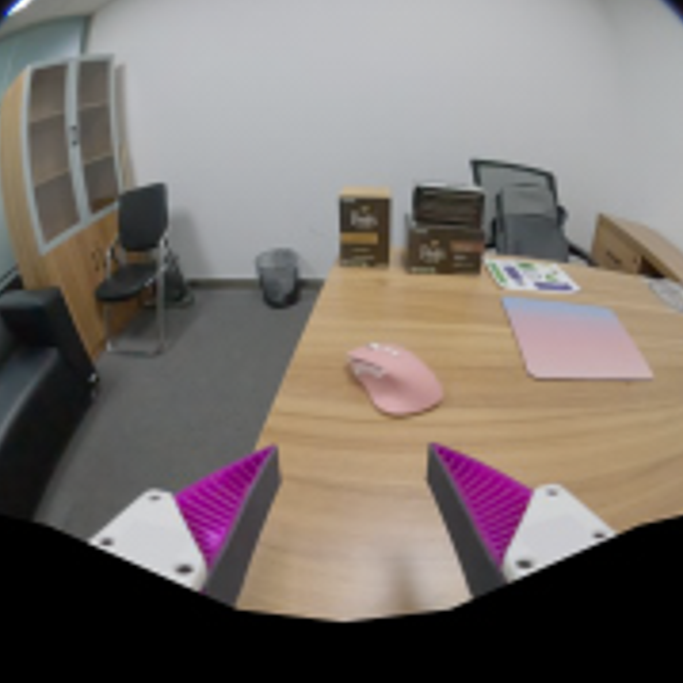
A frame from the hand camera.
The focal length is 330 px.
long wooden table pixel - 490,410
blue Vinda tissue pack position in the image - not visible
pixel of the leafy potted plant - not visible
can see the office chair - yes
closer to viewer point 101,387 vs point 124,345 - point 101,387
